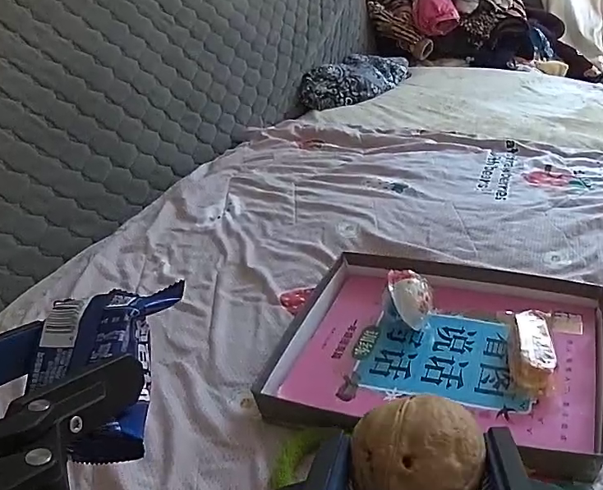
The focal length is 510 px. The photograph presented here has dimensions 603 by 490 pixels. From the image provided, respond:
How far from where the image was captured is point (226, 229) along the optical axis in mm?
753

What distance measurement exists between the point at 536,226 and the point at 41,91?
0.806 metres

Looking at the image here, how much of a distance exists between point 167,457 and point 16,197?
53.0 cm

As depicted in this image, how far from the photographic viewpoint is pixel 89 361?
6.79 inches

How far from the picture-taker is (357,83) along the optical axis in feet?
4.368

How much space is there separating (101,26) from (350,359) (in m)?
0.768

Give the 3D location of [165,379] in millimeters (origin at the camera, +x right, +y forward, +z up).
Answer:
(-147, 504, -134)

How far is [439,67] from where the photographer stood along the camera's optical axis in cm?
167.2

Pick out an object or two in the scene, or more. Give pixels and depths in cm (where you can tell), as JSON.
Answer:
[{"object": "brown walnut", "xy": [418, 467], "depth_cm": 9.6}, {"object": "white wrapped sweet", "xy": [408, 299], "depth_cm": 48.5}, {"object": "blue packet", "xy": [95, 332], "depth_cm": 18.0}, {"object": "grey quilted headboard", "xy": [13, 69]}, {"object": "yellow wrapped cake", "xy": [531, 352], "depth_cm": 41.2}]

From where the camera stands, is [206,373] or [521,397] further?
[206,373]

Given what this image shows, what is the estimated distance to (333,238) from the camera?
2.233 feet

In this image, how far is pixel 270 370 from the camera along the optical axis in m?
0.466

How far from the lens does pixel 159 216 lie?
0.797 m

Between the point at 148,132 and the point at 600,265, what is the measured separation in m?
0.829

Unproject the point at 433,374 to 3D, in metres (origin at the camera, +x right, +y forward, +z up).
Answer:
(0.122, 0.449, -0.121)

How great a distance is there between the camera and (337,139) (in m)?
1.012

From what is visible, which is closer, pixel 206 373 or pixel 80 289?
pixel 206 373

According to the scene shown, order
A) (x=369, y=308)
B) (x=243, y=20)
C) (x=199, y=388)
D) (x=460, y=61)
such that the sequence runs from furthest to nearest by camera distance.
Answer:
1. (x=460, y=61)
2. (x=243, y=20)
3. (x=369, y=308)
4. (x=199, y=388)
